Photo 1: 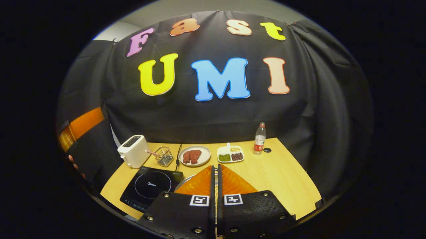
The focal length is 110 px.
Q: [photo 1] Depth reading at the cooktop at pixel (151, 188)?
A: Roughly 32.0 centimeters
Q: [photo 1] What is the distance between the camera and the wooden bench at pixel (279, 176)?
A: Roughly 39.9 centimeters
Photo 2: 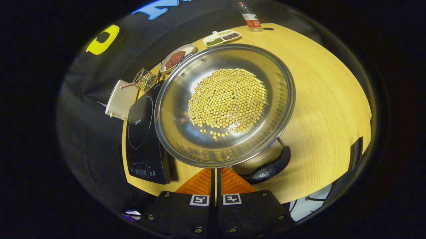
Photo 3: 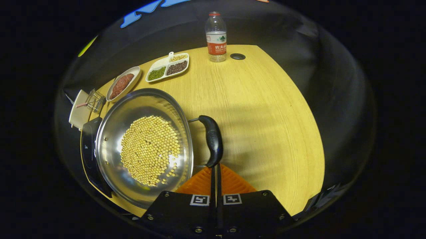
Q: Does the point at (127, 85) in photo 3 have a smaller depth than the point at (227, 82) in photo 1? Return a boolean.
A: True
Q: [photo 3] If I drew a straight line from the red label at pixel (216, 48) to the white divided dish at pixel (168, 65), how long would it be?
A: Roughly 18.4 centimeters
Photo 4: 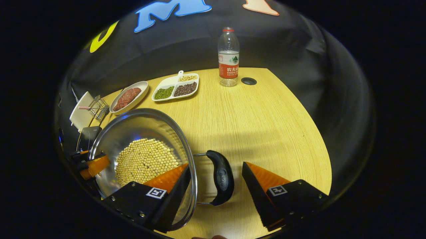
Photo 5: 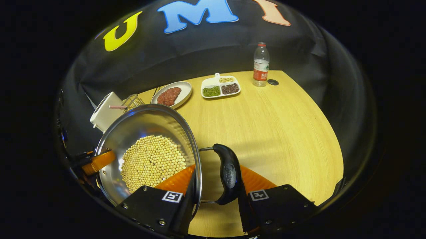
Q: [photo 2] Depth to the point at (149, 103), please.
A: Roughly 30.0 centimeters
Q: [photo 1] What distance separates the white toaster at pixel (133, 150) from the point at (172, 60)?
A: Roughly 68.7 centimeters
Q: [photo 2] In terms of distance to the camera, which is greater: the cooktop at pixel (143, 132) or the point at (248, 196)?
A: The cooktop at pixel (143, 132)
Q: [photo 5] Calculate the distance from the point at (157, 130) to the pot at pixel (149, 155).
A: Roughly 6.7 centimeters
